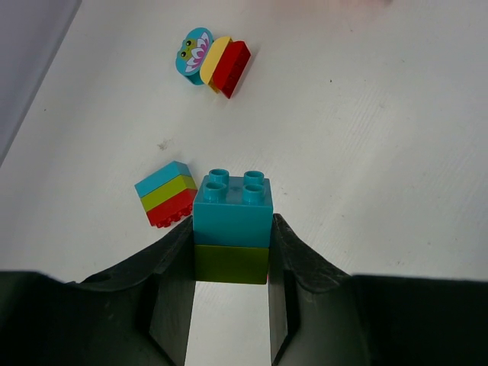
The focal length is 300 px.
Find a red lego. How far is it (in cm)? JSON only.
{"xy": [234, 59], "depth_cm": 35.1}
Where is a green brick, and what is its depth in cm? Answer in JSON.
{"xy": [232, 264], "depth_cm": 12.6}
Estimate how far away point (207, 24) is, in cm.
39.9
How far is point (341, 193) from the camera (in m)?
0.332
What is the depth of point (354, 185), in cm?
32.9
